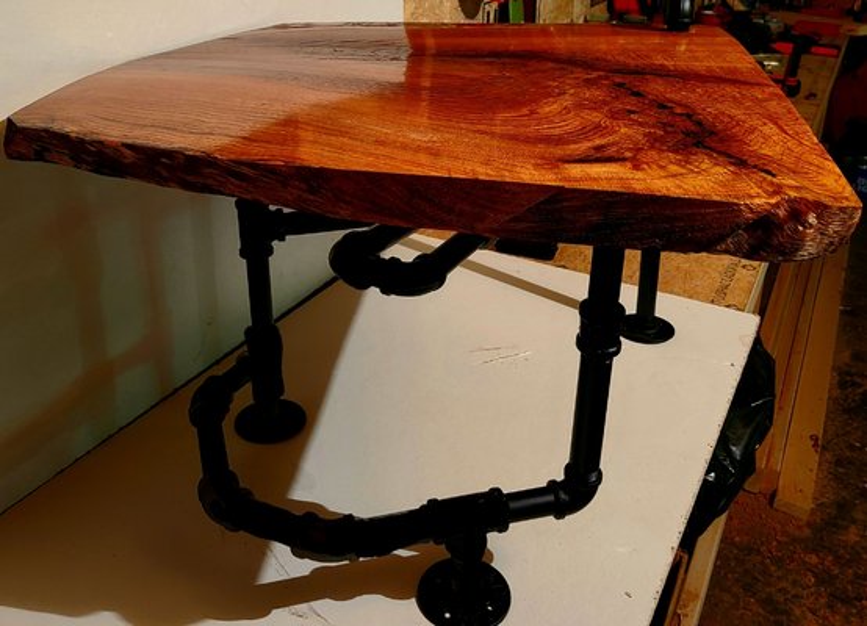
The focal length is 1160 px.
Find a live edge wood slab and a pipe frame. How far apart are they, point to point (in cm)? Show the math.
Live edge wood slab: at (468, 132), depth ≈ 97.1 cm
Pipe frame: at (431, 512), depth ≈ 119.6 cm
Difference in the image plane ≈ 35.7 cm
Depth difference = 119.6 − 97.1 = 22.5 cm
Distance = √(difference in the image plane² + depth difference²) = √(35.7² + 22.5²) = 42.2 cm
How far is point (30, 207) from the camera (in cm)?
130.4
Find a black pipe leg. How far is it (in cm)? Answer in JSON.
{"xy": [263, 338], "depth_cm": 143.7}
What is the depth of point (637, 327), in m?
1.748
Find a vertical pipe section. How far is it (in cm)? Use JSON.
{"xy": [595, 363], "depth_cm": 110.9}
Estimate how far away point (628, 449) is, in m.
1.484
